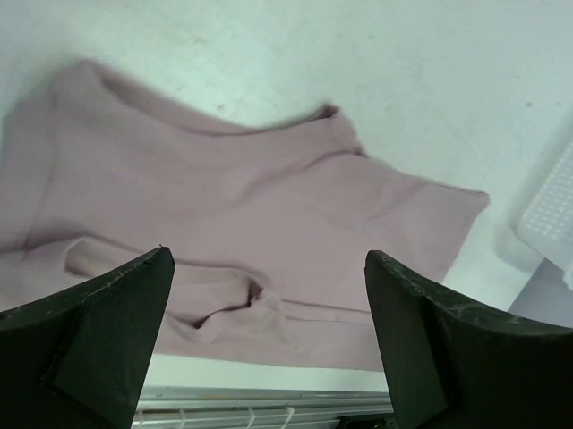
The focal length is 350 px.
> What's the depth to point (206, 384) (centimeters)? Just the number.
37.8
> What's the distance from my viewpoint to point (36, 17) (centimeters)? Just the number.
18.9
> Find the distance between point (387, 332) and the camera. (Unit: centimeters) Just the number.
11.9
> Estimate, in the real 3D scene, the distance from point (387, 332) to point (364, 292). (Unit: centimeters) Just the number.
33.8
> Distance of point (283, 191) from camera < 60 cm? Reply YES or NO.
YES.
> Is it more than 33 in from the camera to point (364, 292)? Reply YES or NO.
NO.
